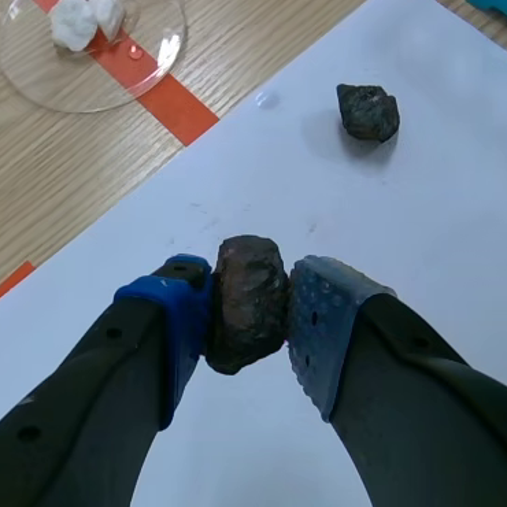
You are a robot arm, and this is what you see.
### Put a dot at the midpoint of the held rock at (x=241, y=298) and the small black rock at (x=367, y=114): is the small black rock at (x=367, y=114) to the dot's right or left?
right

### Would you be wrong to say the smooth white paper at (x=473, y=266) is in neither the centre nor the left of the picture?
no

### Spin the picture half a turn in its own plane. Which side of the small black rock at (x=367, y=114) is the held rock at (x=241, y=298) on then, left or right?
right

